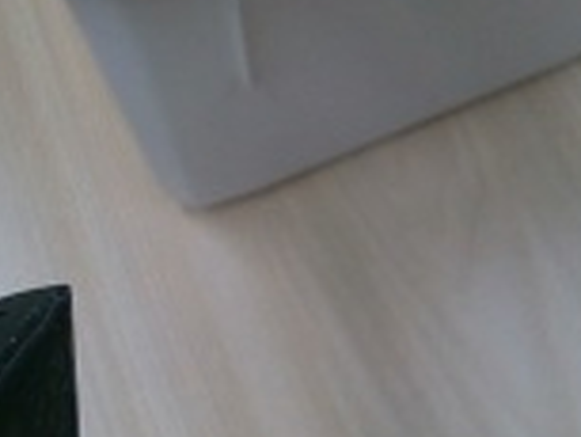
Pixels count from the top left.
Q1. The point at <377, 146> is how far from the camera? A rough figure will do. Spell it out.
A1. twenty-six centimetres

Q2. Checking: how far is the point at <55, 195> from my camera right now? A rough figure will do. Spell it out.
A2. twenty-six centimetres

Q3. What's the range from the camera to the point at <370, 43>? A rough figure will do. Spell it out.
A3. twenty-one centimetres

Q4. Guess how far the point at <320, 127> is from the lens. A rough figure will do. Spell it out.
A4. twenty-four centimetres

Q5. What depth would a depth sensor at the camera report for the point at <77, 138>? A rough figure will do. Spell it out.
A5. twenty-seven centimetres

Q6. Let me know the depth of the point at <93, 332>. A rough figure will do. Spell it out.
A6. twenty-four centimetres

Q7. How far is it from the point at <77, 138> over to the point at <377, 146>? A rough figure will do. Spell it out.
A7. ten centimetres

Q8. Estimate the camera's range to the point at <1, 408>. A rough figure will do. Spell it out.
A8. eight centimetres

